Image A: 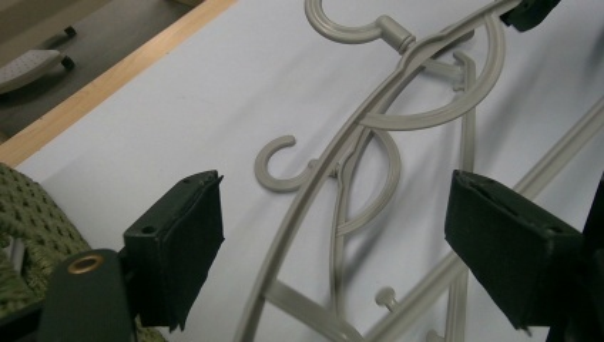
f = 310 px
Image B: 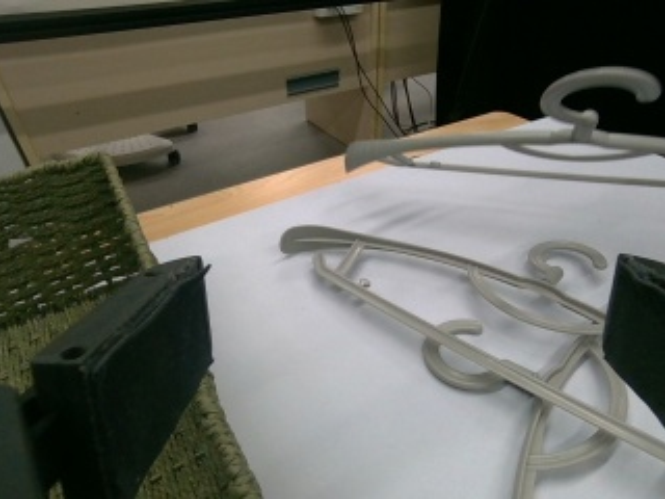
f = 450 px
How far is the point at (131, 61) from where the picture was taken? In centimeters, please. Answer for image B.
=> 128.5 cm
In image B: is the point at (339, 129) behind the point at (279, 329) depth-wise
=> yes
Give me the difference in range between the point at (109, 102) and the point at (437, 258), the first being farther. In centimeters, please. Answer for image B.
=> 91.3 cm
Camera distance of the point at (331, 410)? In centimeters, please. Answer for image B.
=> 29.0 cm
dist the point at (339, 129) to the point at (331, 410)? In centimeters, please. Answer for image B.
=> 186.4 cm
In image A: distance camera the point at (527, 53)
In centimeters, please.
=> 32.5 cm
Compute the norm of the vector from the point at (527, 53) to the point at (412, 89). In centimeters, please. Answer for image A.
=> 12.9 cm
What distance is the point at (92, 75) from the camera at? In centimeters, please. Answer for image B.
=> 125.4 cm
